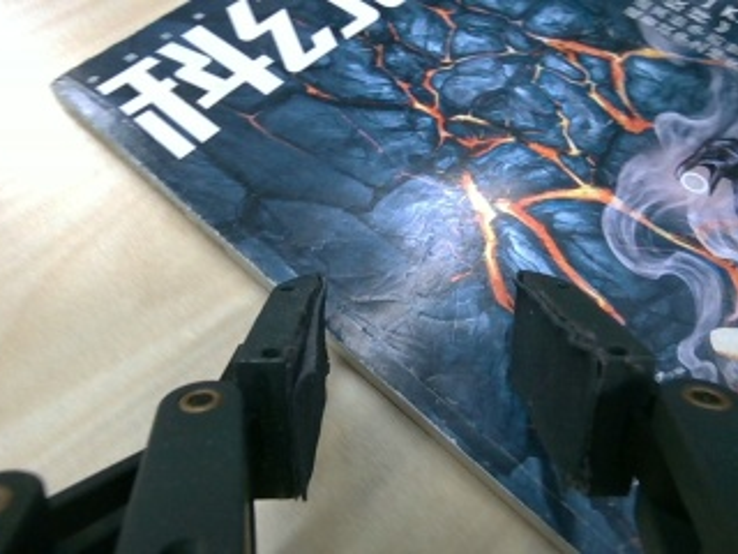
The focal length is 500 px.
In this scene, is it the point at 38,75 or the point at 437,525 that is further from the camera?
the point at 38,75

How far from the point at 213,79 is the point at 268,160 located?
0.141ft

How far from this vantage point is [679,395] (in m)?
0.06

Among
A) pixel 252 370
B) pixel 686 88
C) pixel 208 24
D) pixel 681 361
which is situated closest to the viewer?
pixel 252 370

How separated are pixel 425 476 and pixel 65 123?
148 millimetres

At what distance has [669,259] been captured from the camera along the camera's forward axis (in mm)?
107

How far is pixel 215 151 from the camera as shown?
0.449ft

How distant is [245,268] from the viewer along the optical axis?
0.12m

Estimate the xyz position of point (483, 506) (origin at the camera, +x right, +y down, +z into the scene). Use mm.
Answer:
(24, 49, 106)

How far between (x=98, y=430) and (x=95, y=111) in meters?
0.10

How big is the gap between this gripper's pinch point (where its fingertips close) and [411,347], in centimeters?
1.6

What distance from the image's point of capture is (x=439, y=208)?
4.70 inches

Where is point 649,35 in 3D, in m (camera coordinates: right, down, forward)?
(0.092, -0.079, 0.161)

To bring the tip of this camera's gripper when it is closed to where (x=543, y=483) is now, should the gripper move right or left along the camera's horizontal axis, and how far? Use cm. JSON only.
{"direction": "right", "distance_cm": 1.8}

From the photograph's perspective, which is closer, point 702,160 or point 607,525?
point 607,525

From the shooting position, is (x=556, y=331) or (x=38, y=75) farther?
(x=38, y=75)

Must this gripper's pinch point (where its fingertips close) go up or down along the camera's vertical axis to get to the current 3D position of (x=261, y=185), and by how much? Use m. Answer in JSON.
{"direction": "up", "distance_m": 0.031}

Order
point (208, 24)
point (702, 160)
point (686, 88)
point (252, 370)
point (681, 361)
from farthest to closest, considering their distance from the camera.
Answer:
point (208, 24) > point (686, 88) > point (702, 160) > point (681, 361) > point (252, 370)

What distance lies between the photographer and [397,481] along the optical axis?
4.27 inches

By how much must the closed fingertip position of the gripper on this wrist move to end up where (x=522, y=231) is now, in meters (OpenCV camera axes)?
(0.023, -0.018, 0.000)

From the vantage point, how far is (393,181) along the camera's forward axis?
0.412ft

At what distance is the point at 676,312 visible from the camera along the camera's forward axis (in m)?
0.10

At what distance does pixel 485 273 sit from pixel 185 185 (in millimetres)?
82

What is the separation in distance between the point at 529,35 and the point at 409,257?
100 mm

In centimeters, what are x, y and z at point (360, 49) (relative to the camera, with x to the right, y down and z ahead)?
(-0.2, -7.2, 15.8)

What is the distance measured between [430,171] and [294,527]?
88mm

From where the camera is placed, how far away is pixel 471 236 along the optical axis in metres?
0.11
